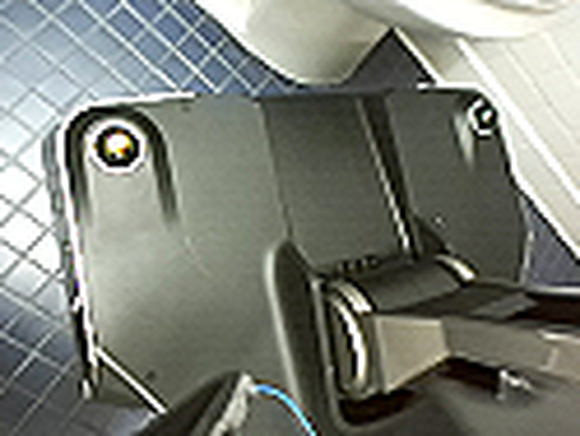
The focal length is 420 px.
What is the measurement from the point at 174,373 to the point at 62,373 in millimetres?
329

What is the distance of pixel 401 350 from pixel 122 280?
27.7cm

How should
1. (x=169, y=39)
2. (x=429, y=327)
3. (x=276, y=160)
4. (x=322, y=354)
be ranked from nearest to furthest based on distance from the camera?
1. (x=429, y=327)
2. (x=322, y=354)
3. (x=276, y=160)
4. (x=169, y=39)

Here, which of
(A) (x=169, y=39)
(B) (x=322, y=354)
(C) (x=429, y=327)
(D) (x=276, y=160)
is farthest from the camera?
(A) (x=169, y=39)

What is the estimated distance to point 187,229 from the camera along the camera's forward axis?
44.7 centimetres

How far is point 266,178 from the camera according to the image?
49.0cm

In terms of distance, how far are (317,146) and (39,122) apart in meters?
0.434

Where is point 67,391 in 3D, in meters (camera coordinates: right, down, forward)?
(-0.342, 0.268, 0.635)

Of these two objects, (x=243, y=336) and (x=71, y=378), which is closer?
(x=243, y=336)

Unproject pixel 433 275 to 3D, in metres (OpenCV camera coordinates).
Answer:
(0.161, 0.065, 0.463)

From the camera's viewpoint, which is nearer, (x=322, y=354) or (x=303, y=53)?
(x=322, y=354)

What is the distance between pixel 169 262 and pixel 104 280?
0.209ft

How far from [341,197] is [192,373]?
0.293 metres

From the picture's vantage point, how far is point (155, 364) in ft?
1.350

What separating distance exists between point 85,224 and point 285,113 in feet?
0.927

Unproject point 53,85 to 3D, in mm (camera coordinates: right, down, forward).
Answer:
(-370, -207, 661)

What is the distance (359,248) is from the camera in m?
0.572

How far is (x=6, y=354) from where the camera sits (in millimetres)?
608

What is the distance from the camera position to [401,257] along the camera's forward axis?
0.599 metres

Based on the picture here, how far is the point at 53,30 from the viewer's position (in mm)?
669

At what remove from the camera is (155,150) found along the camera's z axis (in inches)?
17.34

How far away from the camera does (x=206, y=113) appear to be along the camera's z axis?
0.471 metres

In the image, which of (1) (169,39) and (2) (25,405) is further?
(1) (169,39)
